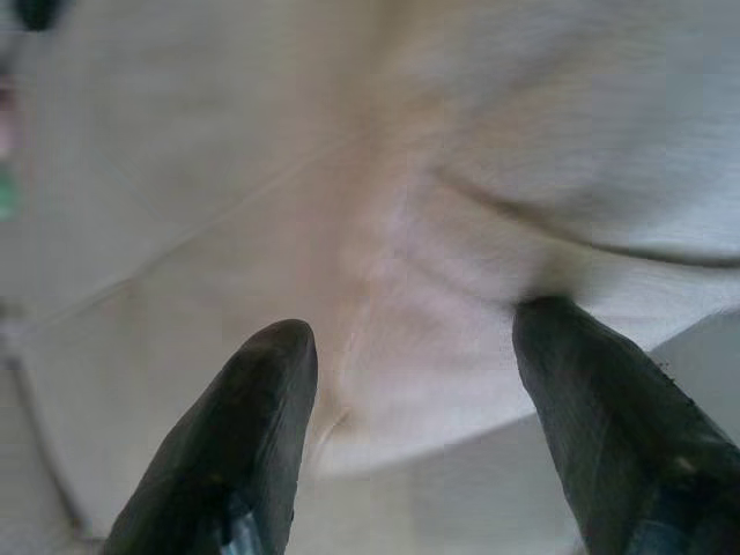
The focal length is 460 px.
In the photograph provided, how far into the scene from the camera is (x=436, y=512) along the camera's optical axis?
0.243 meters

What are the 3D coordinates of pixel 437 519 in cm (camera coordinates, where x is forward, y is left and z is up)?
(24.5, -3.5, -12.4)

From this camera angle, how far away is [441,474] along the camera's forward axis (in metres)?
0.229

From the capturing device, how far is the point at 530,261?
9.2 cm

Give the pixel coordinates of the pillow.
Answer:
(463,266)

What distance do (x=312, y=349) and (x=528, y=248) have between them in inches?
1.97

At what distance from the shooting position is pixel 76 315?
45.8 centimetres

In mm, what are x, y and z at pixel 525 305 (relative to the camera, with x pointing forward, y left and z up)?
(94, -31, -4)

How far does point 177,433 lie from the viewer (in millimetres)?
69

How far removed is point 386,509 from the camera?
0.847 feet

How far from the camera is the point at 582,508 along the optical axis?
0.075 meters

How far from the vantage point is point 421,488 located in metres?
0.239

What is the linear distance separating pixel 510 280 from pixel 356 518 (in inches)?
9.06
